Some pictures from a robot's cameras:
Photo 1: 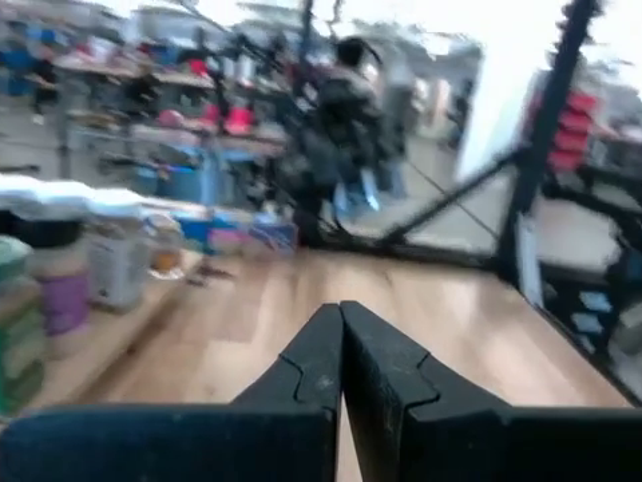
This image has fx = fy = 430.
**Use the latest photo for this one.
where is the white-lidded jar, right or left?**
Left

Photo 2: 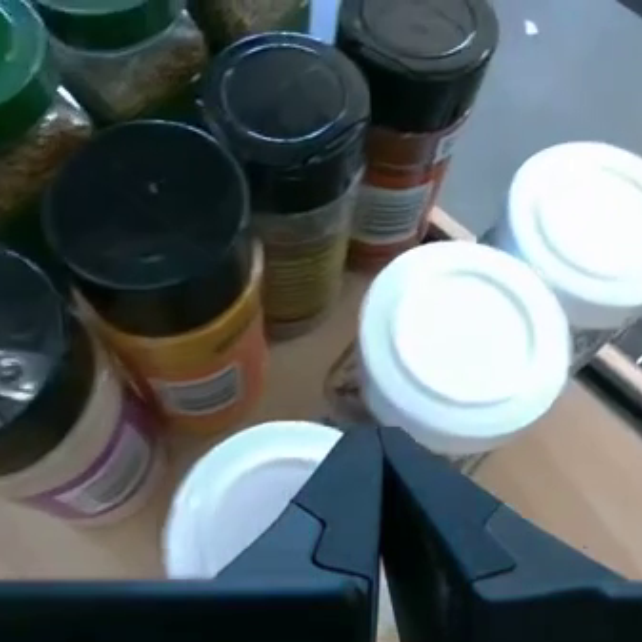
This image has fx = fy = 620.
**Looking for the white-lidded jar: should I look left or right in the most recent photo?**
Right

